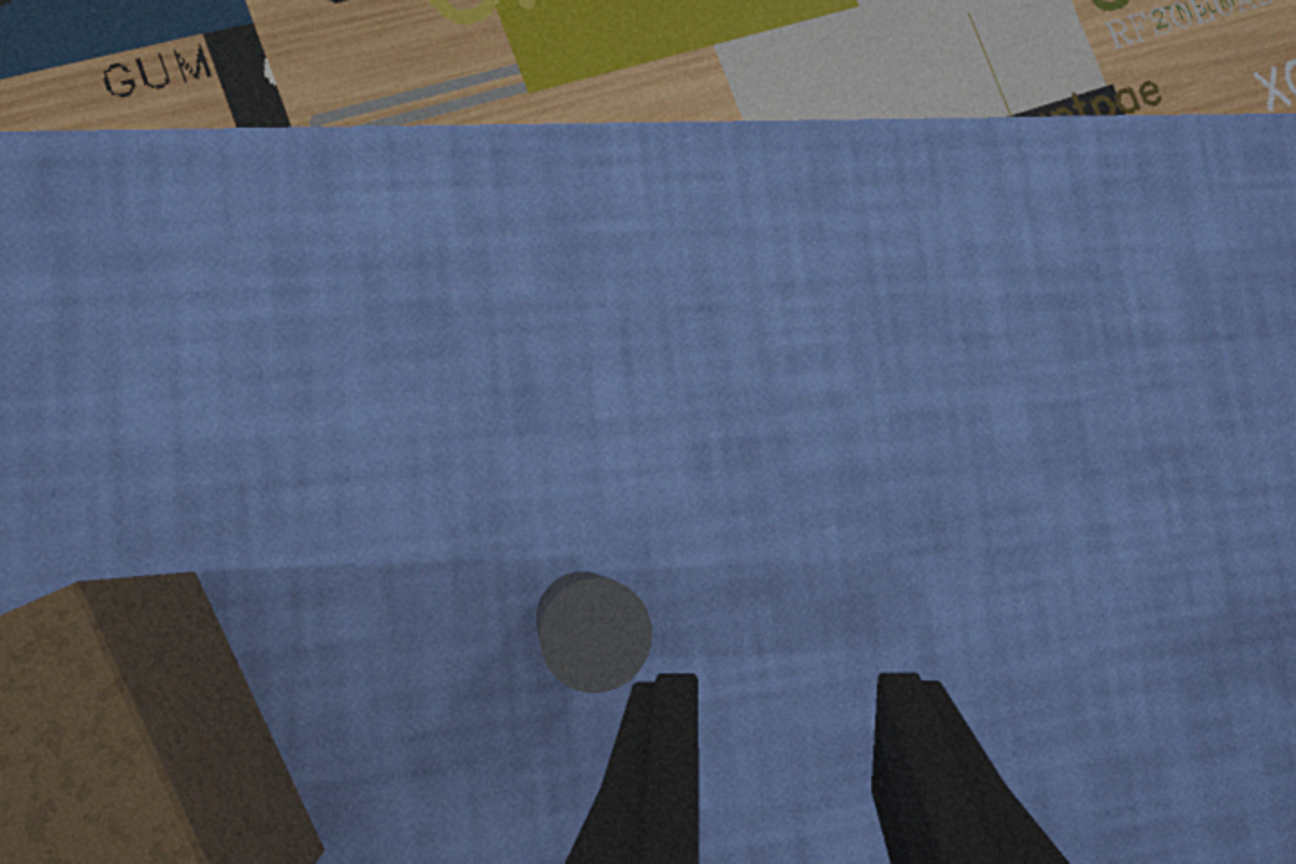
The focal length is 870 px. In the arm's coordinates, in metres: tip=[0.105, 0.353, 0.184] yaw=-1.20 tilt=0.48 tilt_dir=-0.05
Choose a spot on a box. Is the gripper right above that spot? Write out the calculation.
Box: pixel (107, 737)
Spot straight below the gripper: (671, 651)
Offset right in the picture ≈ -0.095 m
Offset up in the picture ≈ -0.004 m
Picture right, in the arm's axes = (cos(yaw), sin(yaw)) = (cos(-1.20), sin(-1.20)) = (0.362, -0.932)
Picture up, in the arm's axes = (-sin(yaw), cos(yaw)) = (0.932, 0.362)
Move = offset right × picture right + offset up × picture up = -0.095 × (0.362, -0.932) + (-0.004) × (0.932, 0.362) = (-0.038, 0.087) m
Target = tip + move = (0.105, 0.353) + (-0.038, 0.087) = (0.067, 0.440) m
Length of the move = √((-0.038)² + 0.087²) = 0.095 m
Lined up (within 0.02 m)? 0.095 ≥ 0.02, so no
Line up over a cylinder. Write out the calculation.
Cylinder: pixel (593, 632)
Spot straight below the gripper: (671, 651)
Offset right in the picture ≈ -0.021 m
Offset up in the picture ≈ 0.008 m
Picture right, in the arm's axes = (cos(yaw), sin(yaw)) = (cos(-1.20), sin(-1.20)) = (0.362, -0.932)
Picture up, in the arm's axes = (-sin(yaw), cos(yaw)) = (0.932, 0.362)
Move = offset right × picture right + offset up × picture up = -0.021 × (0.362, -0.932) + 0.008 × (0.932, 0.362) = (0.000, 0.022) m
Target = tip + move = (0.105, 0.353) + (0.000, 0.022) = (0.105, 0.375) m
Length of the move = √(0.000² + 0.022²) = 0.022 m
Lined up already (within 0.02 m)? 0.022 ≥ 0.02, so no
